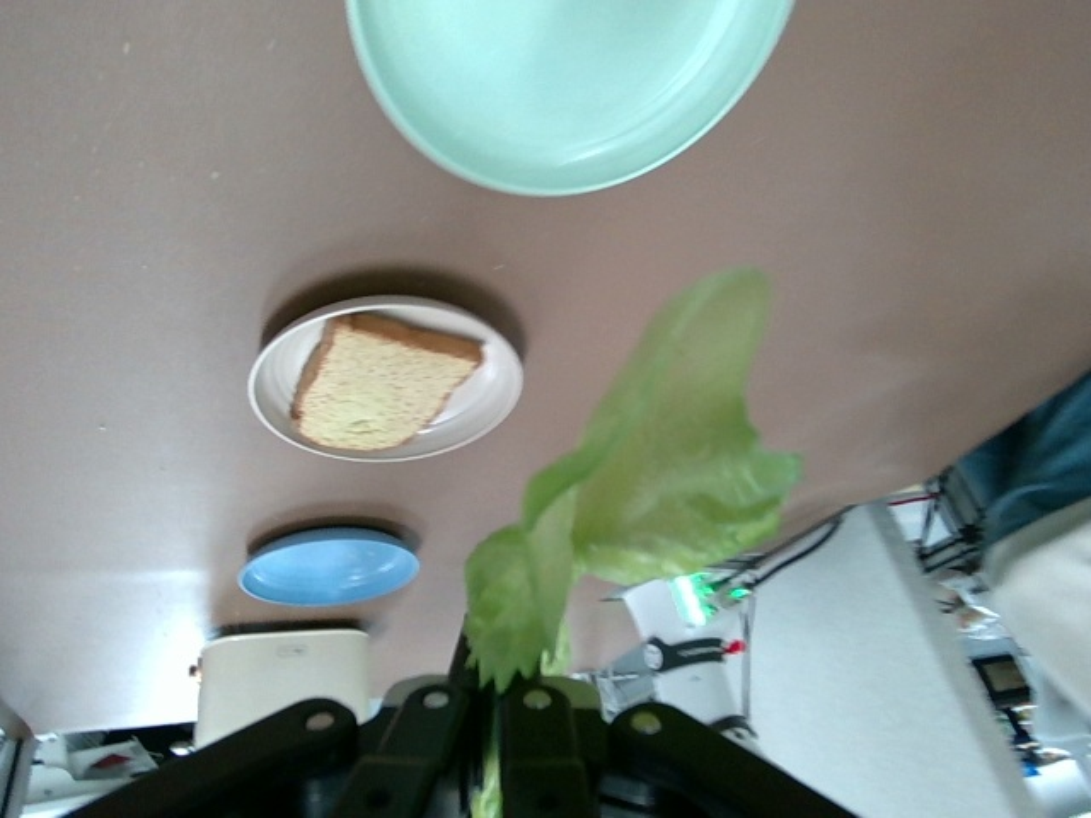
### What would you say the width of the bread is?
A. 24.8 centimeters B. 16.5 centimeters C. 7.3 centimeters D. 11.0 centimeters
D.

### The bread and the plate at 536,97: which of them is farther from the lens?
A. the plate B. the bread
B.

